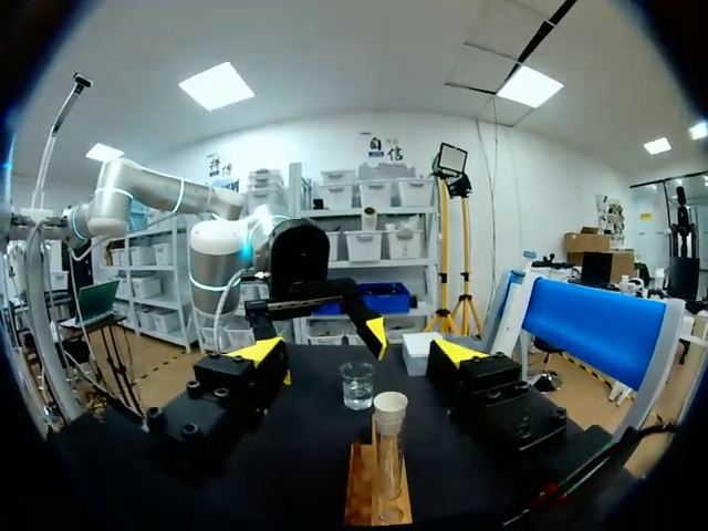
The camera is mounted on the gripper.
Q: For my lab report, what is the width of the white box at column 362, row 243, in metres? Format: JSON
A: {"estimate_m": 0.25}
